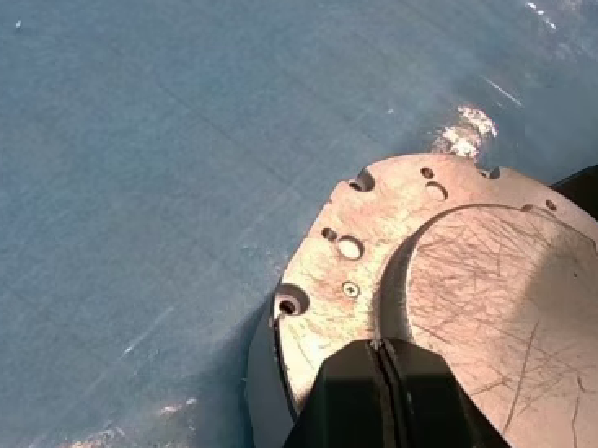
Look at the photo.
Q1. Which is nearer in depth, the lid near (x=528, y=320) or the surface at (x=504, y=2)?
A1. lid near (x=528, y=320)

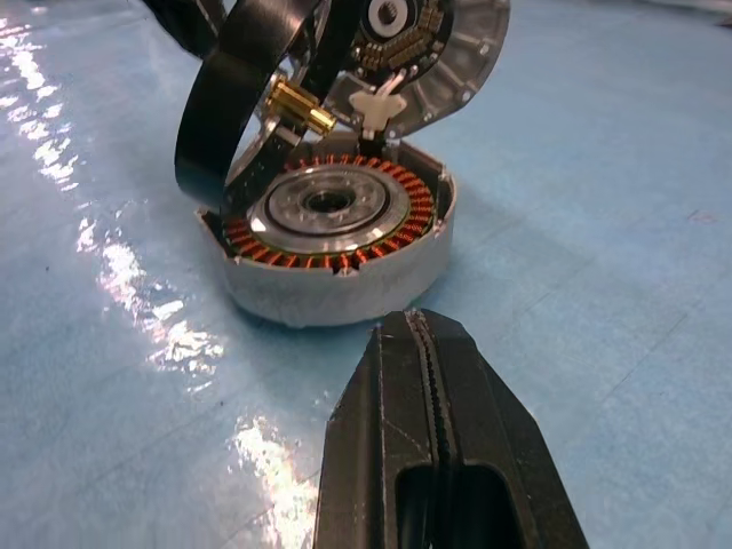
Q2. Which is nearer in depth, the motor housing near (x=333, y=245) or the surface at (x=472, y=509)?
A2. surface at (x=472, y=509)

